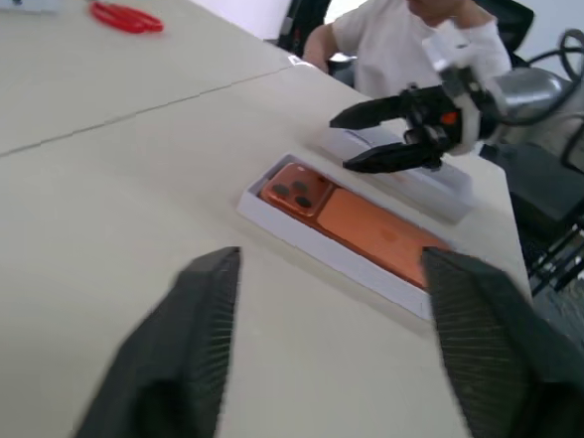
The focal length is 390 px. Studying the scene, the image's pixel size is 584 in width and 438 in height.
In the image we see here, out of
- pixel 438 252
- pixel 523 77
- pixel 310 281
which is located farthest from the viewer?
pixel 523 77

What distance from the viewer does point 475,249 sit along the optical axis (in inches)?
15.48

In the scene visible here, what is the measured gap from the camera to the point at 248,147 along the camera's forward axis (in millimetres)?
378

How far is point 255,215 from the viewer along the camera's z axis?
28.7cm

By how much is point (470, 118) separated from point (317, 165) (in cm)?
15.0

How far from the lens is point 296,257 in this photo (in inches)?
10.95

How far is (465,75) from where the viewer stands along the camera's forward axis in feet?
1.023

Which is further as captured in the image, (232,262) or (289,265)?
(289,265)

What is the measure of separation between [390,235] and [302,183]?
81 mm

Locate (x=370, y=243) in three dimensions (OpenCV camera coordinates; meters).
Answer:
(0.058, 0.018, 0.287)

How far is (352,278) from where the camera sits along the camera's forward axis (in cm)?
28.2

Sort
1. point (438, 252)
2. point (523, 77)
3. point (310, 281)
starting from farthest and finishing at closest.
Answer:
point (523, 77), point (310, 281), point (438, 252)

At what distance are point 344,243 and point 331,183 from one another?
0.076 metres

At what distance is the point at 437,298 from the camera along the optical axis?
9.2 cm

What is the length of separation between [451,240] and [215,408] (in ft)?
1.187

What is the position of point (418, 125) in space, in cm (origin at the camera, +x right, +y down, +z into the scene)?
(11.5, -8.5, 35.4)

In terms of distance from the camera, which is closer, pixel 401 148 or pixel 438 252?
pixel 438 252

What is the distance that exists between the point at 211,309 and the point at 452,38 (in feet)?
1.054

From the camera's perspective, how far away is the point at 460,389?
3.07 inches

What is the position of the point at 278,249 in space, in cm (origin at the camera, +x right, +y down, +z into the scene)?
(-0.9, 2.2, 27.8)

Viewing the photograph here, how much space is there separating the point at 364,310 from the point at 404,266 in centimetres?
4.6

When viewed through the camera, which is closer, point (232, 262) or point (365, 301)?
point (232, 262)

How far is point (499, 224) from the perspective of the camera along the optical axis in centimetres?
46.9
